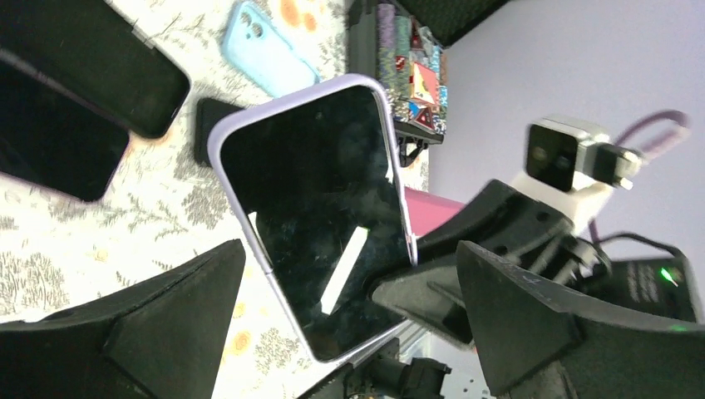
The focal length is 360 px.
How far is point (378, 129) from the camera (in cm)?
15.1
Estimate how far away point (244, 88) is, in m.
0.404
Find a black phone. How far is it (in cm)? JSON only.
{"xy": [62, 143], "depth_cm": 25.7}
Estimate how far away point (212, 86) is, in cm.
36.9
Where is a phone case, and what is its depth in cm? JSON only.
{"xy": [255, 114], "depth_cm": 13.0}
